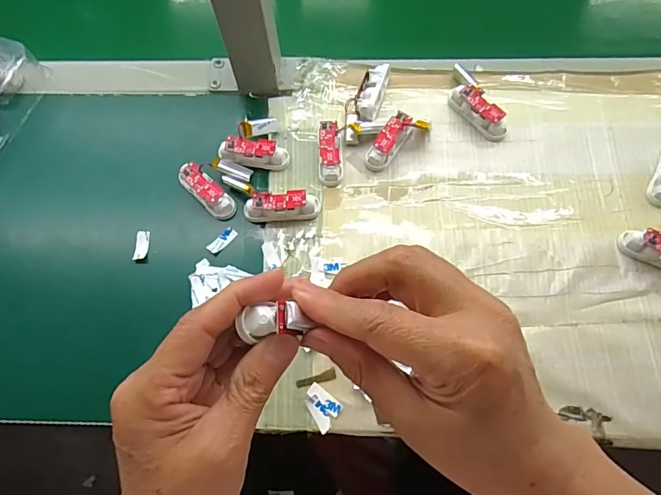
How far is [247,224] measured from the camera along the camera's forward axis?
0.39m

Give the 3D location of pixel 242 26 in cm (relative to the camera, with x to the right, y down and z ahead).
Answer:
(-7.2, -18.0, 36.6)

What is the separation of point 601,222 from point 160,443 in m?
0.36

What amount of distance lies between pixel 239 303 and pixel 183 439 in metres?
0.06

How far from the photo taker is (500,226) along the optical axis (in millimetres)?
375

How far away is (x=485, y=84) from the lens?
0.43 metres

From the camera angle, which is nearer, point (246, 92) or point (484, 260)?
point (484, 260)

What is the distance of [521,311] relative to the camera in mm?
348

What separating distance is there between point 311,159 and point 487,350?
273 mm

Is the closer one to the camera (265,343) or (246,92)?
(265,343)

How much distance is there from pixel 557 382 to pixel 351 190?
8.53 inches

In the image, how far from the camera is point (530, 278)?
35.7cm

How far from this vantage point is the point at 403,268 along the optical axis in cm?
19.4

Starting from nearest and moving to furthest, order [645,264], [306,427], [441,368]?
[441,368]
[306,427]
[645,264]

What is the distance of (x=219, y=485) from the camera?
19.1 centimetres

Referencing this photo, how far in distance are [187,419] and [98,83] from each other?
38.4 centimetres

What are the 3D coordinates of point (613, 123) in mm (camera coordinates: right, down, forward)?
(256, -112, 411)

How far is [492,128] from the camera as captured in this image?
405mm

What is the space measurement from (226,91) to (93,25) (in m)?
0.57

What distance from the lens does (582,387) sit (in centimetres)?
32.5

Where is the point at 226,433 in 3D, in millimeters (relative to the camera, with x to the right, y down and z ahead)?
(-45, 81, 195)

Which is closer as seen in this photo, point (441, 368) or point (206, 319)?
point (441, 368)

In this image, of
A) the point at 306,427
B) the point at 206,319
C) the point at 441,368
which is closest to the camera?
the point at 441,368
